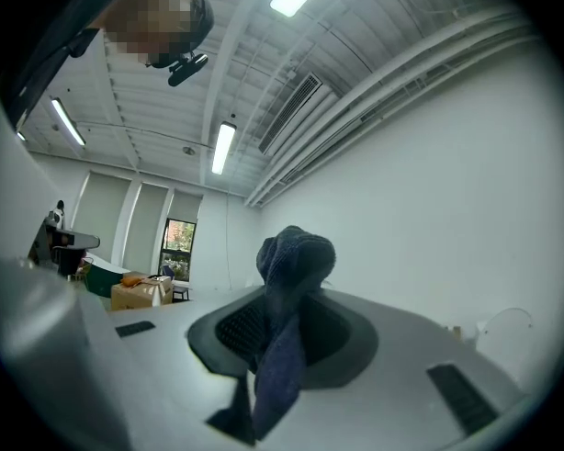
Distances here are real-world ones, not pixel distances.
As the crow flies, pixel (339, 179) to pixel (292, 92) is 1.2 metres.
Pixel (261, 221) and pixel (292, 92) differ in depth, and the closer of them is pixel (292, 92).
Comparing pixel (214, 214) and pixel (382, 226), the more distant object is pixel (214, 214).
